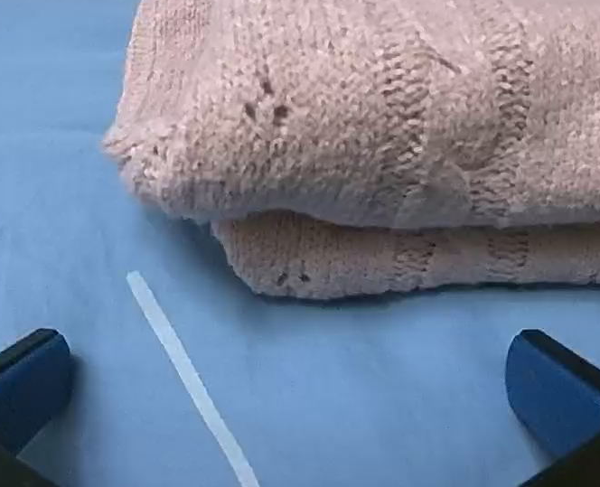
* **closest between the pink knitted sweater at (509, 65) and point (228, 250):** the pink knitted sweater at (509, 65)
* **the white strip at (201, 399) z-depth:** 152 millimetres
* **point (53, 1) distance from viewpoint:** 261 millimetres
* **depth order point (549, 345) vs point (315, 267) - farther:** point (315, 267)
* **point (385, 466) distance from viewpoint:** 142 millimetres
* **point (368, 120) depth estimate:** 127 millimetres
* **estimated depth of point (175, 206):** 138 millimetres
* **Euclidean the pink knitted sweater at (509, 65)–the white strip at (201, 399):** 99 millimetres
